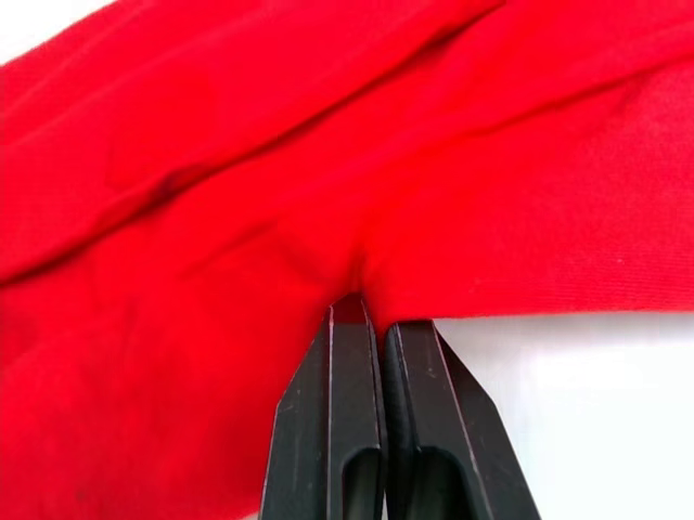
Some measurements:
Determine whether pixel (190, 367) is located at a distance greater than 20 cm from the camera. (yes/no)
Answer:
No
Is pixel (277, 300) out past 20 cm from the camera? (yes/no)
Answer:
No
Estimate the distance that separates pixel (277, 300) and pixel (242, 300).
Answer:
Around 0.9 cm
Where along the depth axis is pixel (242, 300), counting from the camera?
Answer:
Around 10.2 cm
Estimate how far from the lens pixel (273, 111) is.
Answer:
Around 10.7 cm
Depth to pixel (337, 104), please.
Answer:
Around 10.4 cm
How far from pixel (76, 419) is pixel (273, 111)?
Answer:
Around 9.3 cm
Measure pixel (337, 104) to pixel (261, 268), straight line.
Answer:
Around 4.4 cm
